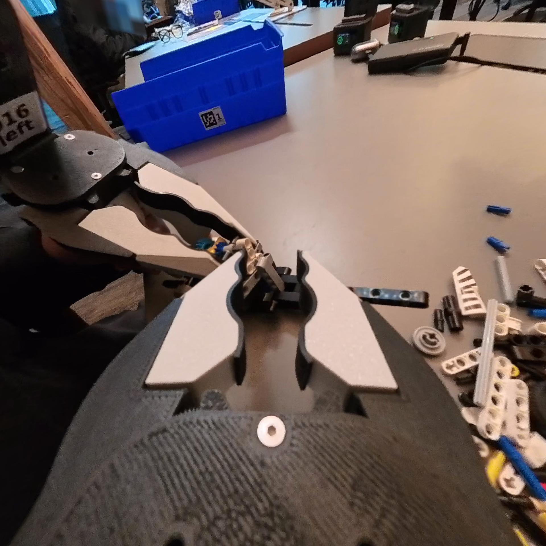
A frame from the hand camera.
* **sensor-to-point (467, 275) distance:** 167 mm
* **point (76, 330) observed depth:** 396 mm
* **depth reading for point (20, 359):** 203 mm
